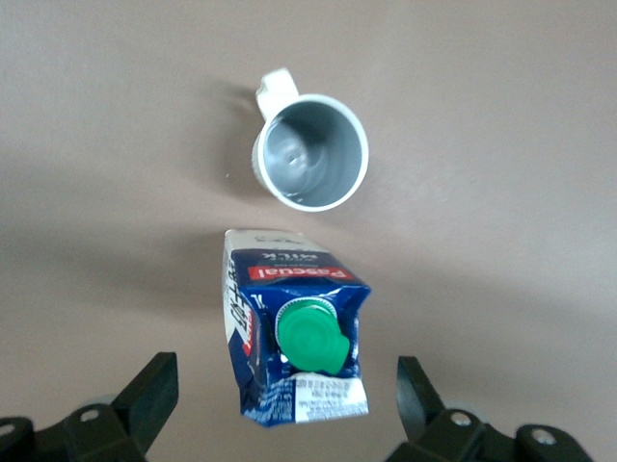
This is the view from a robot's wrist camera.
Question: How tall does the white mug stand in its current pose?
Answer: In this pose, the height of the white mug is 3.8 inches.

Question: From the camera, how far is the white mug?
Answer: Looking through the camera, the white mug is about 14.3 inches away.

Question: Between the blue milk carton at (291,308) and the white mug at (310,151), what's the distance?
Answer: Taking depth into account, the blue milk carton at (291,308) and the white mug at (310,151) are 8.6 inches apart.

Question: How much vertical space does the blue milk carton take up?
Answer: The blue milk carton rises 8.1 inches from the work surface.

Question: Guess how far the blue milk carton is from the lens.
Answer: Looking through the camera, the blue milk carton is about 7.1 inches away.

